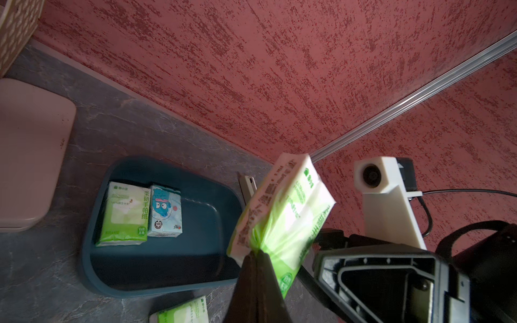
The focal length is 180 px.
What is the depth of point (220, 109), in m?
0.520
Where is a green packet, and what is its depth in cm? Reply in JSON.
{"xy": [282, 212], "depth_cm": 10.1}
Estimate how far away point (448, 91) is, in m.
0.654
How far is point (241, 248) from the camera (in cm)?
9.8
